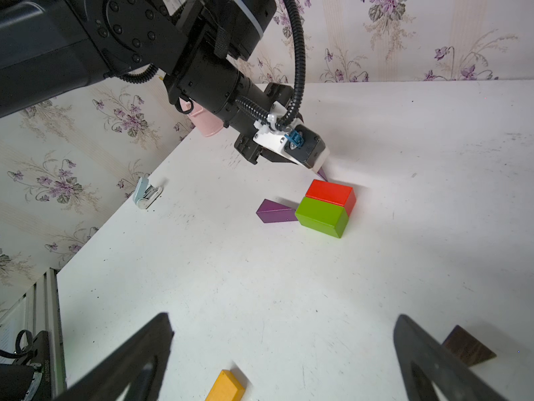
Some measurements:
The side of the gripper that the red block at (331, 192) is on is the right.
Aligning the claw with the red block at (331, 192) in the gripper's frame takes 7.0 centimetres to the right and 3.9 centimetres down.
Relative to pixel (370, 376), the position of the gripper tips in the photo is higher.
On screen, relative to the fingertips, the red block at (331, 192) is higher.
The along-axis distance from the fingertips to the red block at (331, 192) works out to 20.9 centimetres.
